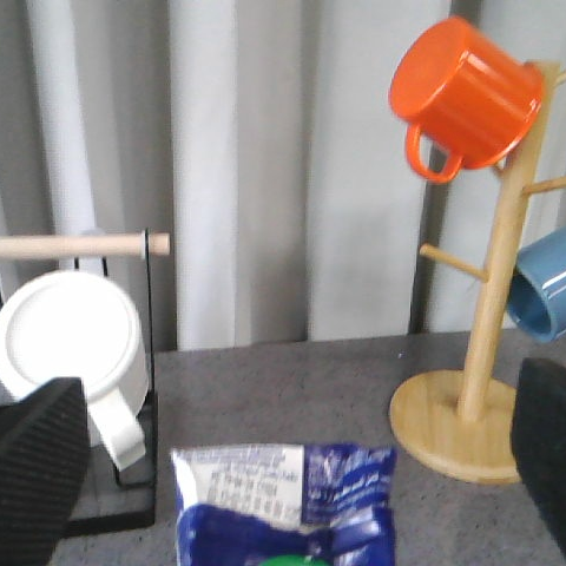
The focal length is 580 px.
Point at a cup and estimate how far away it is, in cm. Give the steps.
Position in the image: (460, 93)
Edge pixels: (397, 68), (515, 145)
Span in pixels = sqrt((515 - 397)^2 + (145 - 68)^2) = 141 px
Actual span: about 9.0 cm
Distance from the camera = focal length * actual span / span in pixels = 580 * 9.0 / 141 = 37.0 cm
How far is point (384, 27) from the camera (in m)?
0.49
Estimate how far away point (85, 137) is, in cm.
47.9
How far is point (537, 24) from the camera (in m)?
0.52
